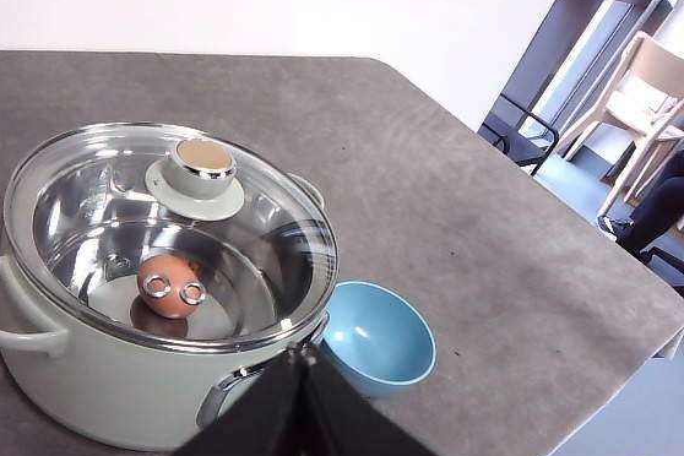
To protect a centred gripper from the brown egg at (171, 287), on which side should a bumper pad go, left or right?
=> Left
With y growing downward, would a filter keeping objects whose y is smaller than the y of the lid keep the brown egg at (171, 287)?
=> No
